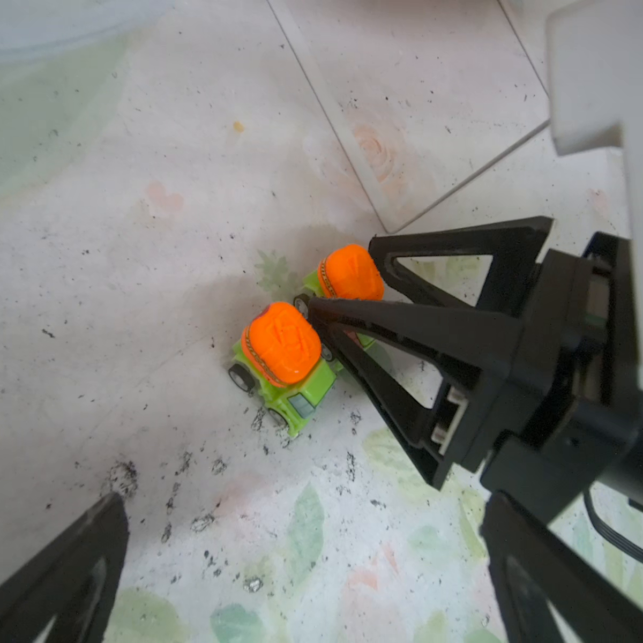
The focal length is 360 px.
> What is the full left/right, up/down, forward/back move of the jaws toward the twin truck at pixel column 279, row 351? A rough figure will do.
To land the fingertips on the twin truck at pixel column 279, row 351, translate the gripper 0.01 m to the left, 0.01 m up and 0.05 m forward.
